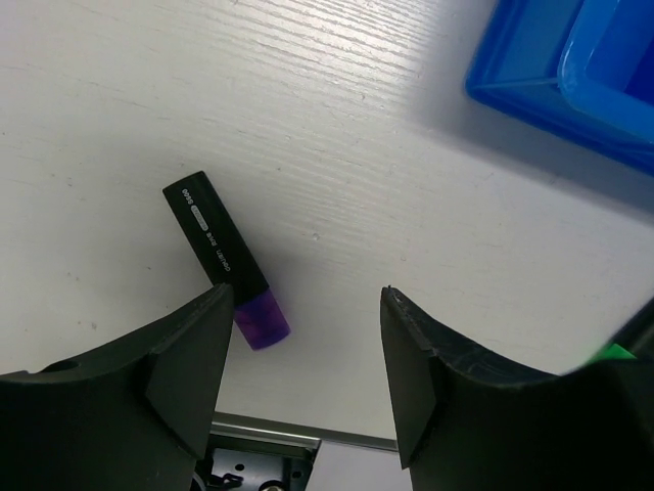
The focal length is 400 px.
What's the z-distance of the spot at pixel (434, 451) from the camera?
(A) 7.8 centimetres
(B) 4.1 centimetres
(A)
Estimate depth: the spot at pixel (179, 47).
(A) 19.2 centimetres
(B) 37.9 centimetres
(A)
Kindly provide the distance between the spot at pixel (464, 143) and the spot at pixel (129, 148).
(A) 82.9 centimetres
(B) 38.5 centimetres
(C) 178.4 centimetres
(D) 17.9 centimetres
(D)
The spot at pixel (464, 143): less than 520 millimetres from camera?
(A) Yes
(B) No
(A)
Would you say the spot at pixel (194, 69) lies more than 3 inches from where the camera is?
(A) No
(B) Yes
(B)
